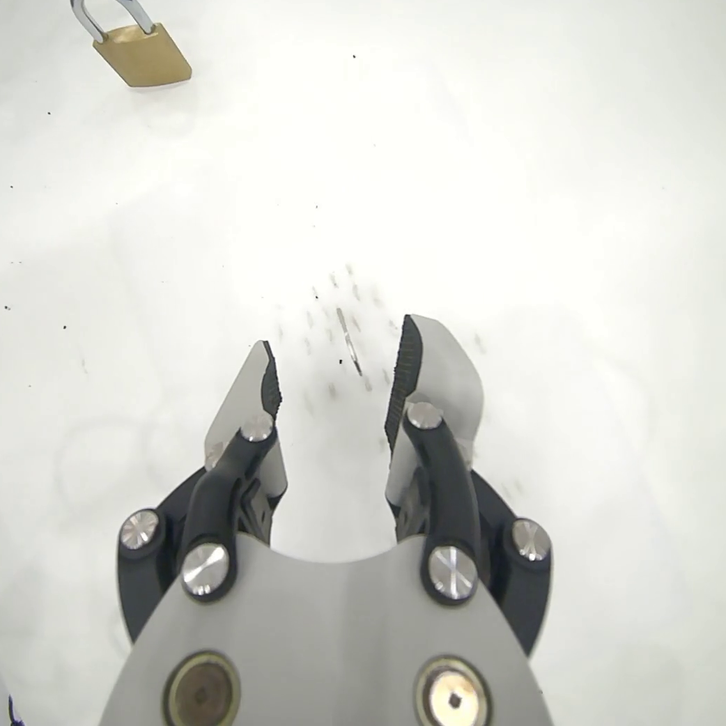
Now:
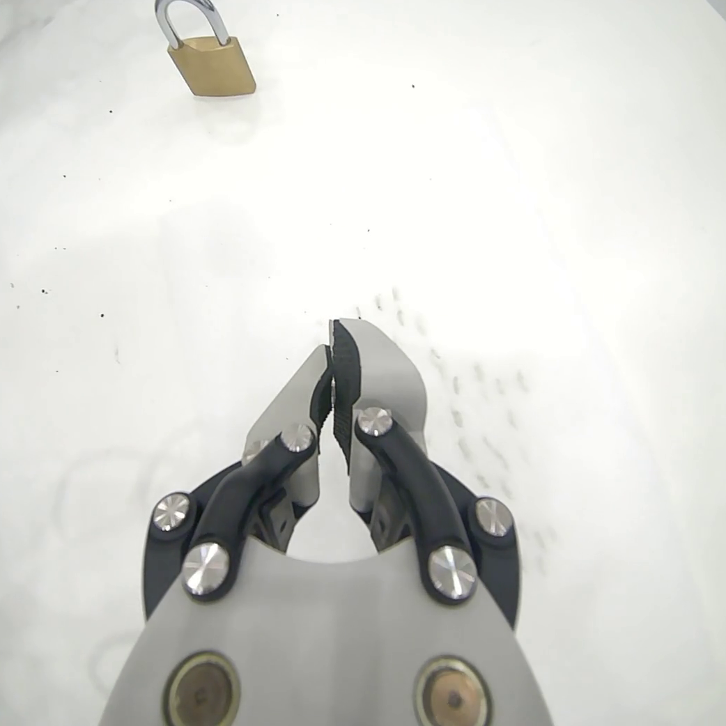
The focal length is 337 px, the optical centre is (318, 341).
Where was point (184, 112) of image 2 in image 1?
[122, 106]
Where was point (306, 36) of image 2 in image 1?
[239, 10]
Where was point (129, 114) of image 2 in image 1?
[67, 114]
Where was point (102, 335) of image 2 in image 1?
[68, 345]
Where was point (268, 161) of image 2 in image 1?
[210, 151]
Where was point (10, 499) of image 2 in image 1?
[5, 510]
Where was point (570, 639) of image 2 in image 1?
hidden
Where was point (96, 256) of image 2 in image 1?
[52, 266]
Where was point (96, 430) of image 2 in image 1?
[74, 438]
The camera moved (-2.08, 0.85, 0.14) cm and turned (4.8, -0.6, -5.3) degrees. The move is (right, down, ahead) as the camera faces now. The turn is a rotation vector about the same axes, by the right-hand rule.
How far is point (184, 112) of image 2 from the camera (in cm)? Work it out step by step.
Match in image 1: (122, 106)
Lens distortion: too large to triangulate
Depth by eye ≈ 21.5 cm
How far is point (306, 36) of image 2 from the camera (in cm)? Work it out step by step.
Match in image 1: (239, 10)
Lens distortion: too large to triangulate
Depth by eye ≈ 21.2 cm
